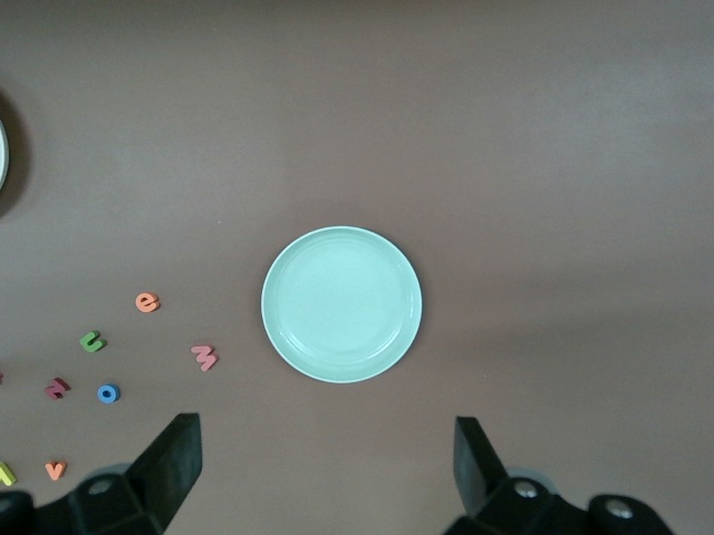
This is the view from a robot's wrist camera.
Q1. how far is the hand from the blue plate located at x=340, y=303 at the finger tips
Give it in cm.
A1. 39.2

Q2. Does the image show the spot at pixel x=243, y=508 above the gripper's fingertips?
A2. no

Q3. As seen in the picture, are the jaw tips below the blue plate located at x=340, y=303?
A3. yes

